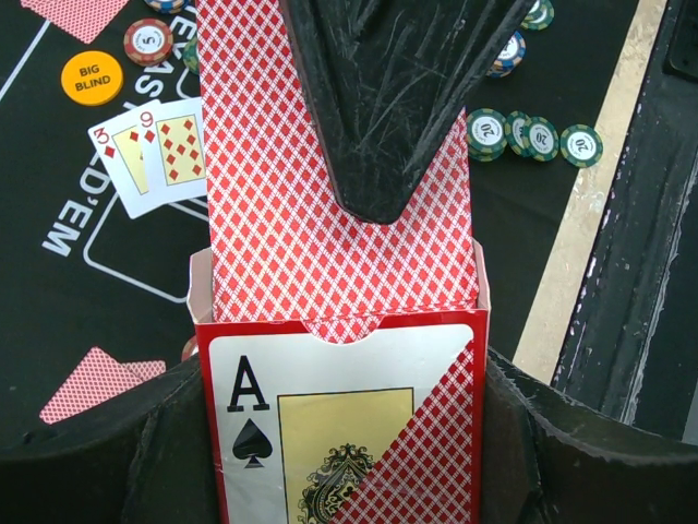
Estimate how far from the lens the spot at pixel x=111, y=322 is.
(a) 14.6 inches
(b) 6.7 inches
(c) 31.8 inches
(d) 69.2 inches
(a) 14.6 inches
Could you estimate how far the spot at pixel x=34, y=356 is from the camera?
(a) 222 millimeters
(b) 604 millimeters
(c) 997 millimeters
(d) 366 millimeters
(d) 366 millimeters
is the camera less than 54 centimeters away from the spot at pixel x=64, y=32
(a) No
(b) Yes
(b) Yes
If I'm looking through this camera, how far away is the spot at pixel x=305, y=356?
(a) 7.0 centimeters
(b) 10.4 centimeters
(b) 10.4 centimeters
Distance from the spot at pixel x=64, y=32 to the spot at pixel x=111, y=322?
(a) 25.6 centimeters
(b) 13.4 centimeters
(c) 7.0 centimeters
(a) 25.6 centimeters
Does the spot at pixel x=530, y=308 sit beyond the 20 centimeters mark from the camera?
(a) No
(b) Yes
(b) Yes
